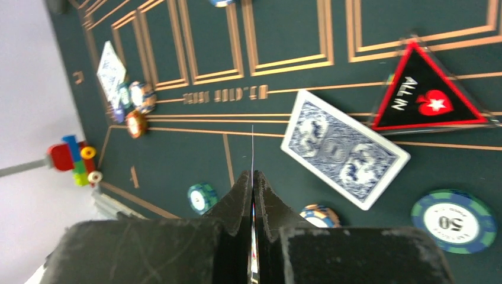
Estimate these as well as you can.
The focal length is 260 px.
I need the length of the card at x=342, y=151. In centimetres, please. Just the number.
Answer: 8.8
